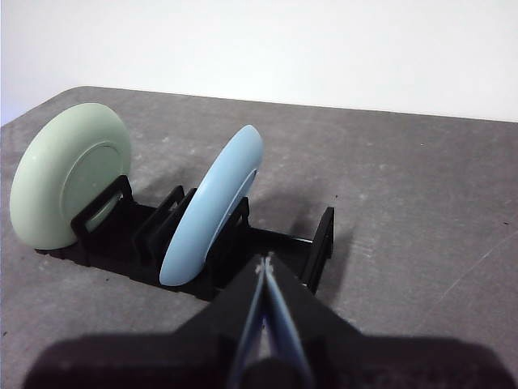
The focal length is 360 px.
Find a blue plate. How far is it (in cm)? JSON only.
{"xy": [227, 181], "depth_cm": 32.9}
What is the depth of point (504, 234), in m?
0.472
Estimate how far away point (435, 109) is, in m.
0.722
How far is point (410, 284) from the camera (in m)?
0.428
